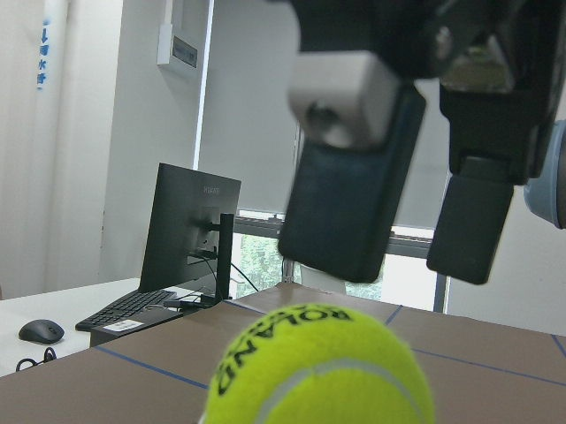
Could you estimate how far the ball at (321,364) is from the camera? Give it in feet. 0.3 ft
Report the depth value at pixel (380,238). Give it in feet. 0.3 ft
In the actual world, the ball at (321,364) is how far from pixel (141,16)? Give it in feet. 8.7 ft
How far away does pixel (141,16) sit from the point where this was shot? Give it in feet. 7.7 ft
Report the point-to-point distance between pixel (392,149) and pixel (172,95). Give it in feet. 9.1 ft
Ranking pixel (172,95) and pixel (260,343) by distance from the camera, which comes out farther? Pixel (172,95)
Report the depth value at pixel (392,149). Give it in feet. 0.3 ft
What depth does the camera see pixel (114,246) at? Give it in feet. 7.6 ft
